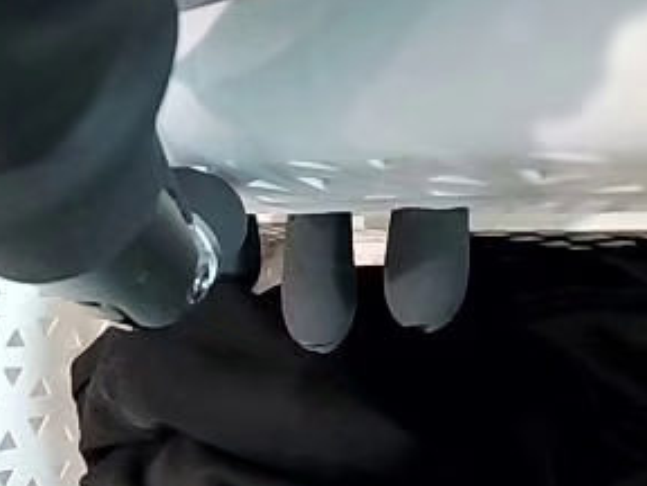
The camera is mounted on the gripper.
### Compute the depth difference, the surface at (302, 241) minus the surface at (538, 192). Answer in inches.
approximately 1.6in

### Is the surface at (93, 410) at a shallower depth than the surface at (1, 203)? Reply YES or NO.
NO

### From the viewpoint of this shot, is the surface at (591, 77) under 5.5in away? Reply YES or NO.
YES

